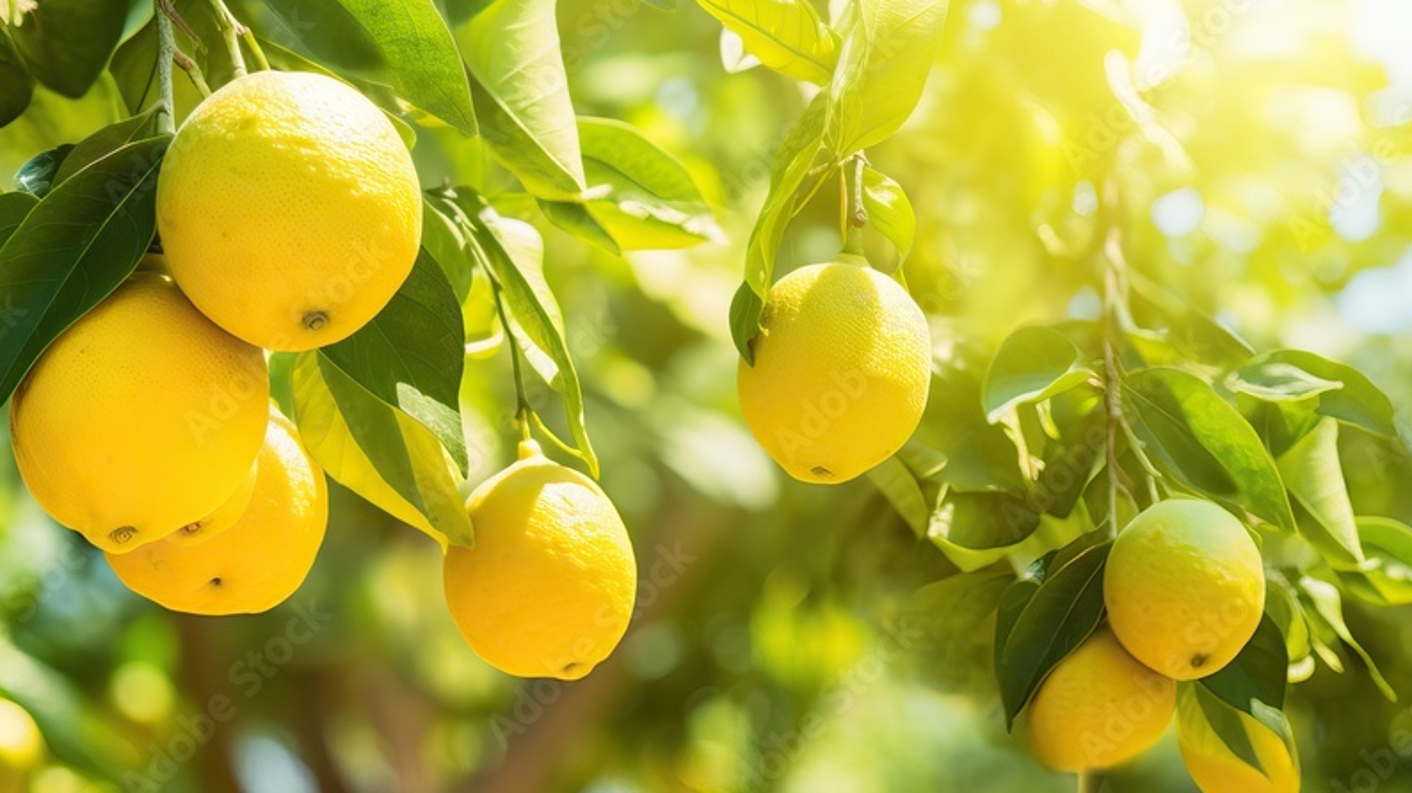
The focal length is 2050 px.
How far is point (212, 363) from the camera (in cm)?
54.0
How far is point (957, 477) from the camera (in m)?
0.757
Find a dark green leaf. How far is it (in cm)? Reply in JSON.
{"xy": [57, 272], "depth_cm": 53.3}
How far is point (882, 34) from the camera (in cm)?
58.9
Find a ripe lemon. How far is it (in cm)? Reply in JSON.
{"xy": [290, 210], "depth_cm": 51.7}
